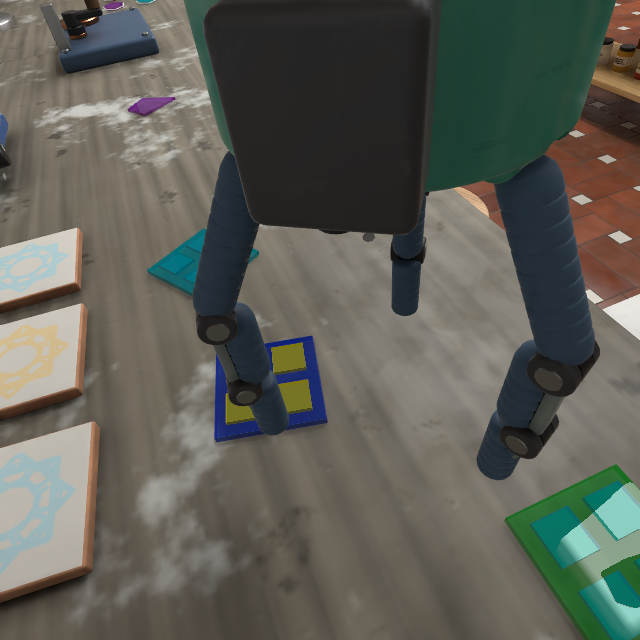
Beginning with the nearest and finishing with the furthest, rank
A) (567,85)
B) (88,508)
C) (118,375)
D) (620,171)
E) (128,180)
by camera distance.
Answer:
(567,85)
(88,508)
(118,375)
(128,180)
(620,171)

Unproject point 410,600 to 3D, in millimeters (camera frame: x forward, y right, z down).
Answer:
(215, 43, 132)

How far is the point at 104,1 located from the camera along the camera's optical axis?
121.4cm

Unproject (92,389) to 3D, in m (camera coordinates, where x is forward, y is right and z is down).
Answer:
(0.320, -0.159, 0.049)

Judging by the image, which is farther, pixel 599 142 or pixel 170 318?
pixel 599 142

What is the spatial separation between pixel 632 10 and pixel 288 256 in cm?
438.9

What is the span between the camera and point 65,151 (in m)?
0.59

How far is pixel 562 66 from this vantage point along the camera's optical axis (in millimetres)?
88

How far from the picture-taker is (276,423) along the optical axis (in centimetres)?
21.9

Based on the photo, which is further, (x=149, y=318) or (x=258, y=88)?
(x=149, y=318)

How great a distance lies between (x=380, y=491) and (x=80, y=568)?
0.520 feet

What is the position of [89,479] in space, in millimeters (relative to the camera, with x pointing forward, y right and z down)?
(263, -133, 92)

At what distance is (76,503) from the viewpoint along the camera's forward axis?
0.830 feet

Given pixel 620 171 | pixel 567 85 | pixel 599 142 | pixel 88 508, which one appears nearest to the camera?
pixel 567 85

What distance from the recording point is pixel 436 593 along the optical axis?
216 millimetres

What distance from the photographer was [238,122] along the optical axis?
7.2 centimetres

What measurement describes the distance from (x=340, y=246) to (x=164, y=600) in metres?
0.29

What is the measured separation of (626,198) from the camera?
1.82 metres

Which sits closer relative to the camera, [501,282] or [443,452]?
[443,452]

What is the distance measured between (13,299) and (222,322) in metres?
0.31

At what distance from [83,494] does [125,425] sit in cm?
5.1

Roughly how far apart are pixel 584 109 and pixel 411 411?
273.0 centimetres

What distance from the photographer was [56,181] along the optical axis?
539mm
